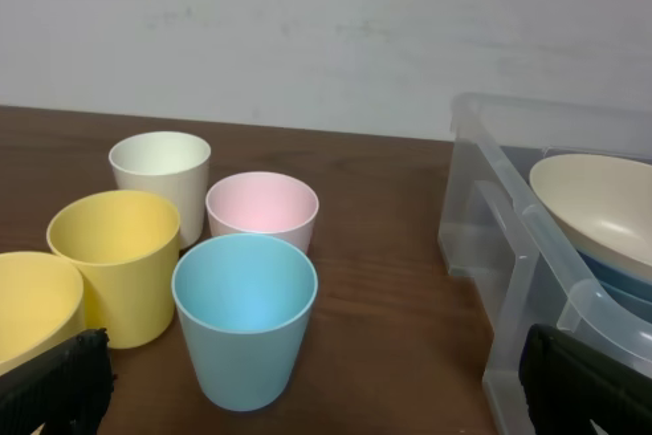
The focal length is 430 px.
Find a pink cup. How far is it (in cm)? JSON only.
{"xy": [259, 202], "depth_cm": 33.5}
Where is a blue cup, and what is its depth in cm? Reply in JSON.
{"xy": [244, 277], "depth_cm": 27.3}
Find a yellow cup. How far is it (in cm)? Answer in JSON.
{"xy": [111, 231], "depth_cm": 29.6}
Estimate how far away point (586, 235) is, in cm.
28.6
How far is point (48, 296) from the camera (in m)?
0.237
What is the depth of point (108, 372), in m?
0.099
